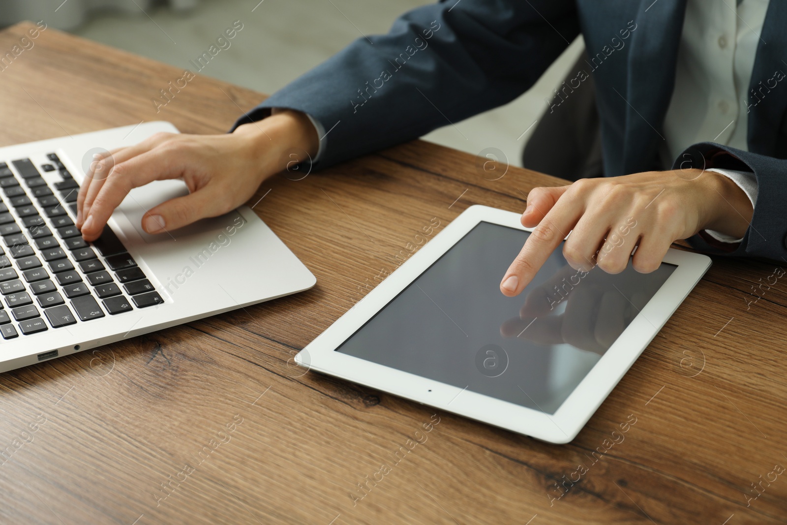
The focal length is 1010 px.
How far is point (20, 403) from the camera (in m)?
0.60
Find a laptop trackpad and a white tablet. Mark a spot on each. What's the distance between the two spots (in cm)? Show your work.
Laptop trackpad: pixel (161, 195), depth ~ 76.6 cm
White tablet: pixel (503, 334), depth ~ 63.1 cm
Offset across the image ~ 26.3 cm
Depth offset = 76.6 - 63.1 = 13.5 cm
Straight-line distance = sqrt(offset across the image**2 + depth offset**2) = sqrt(26.3**2 + 13.5**2) = 29.6 cm
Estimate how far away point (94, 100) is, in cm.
90.1
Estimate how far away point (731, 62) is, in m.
0.88
